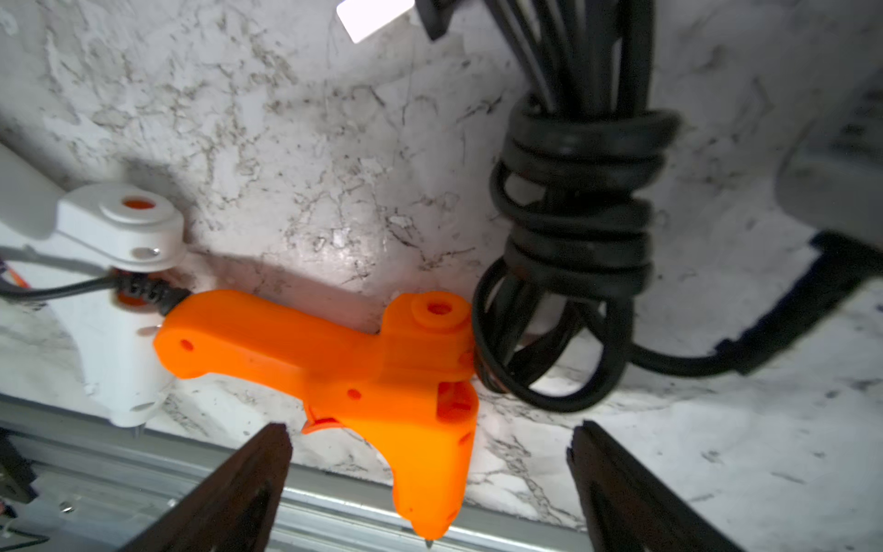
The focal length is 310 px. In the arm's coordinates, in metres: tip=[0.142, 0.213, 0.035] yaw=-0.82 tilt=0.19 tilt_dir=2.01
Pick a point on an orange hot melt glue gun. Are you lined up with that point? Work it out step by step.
Orange hot melt glue gun: at (387, 386)
Going straight down, the gripper lands at: (434, 433)
Error right in the picture ≈ -0.015 m
Error up in the picture ≈ 0.014 m
Picture right, in the arm's axes = (cos(yaw), sin(yaw)) = (cos(-0.82), sin(-0.82)) = (0.682, -0.731)
Picture up, in the arm's axes = (-sin(yaw), cos(yaw)) = (0.731, 0.682)
Move = error right × picture right + error up × picture up = -0.015 × (0.682, -0.731) + 0.014 × (0.731, 0.682) = (0.000, 0.021) m
Goal = tip + move = (0.142, 0.213) + (0.000, 0.021) = (0.142, 0.234) m
Distance to move = √(0.000² + 0.021²) = 0.021 m
Lined up (within 0.02 m)? 0.021 ≥ 0.02, so no
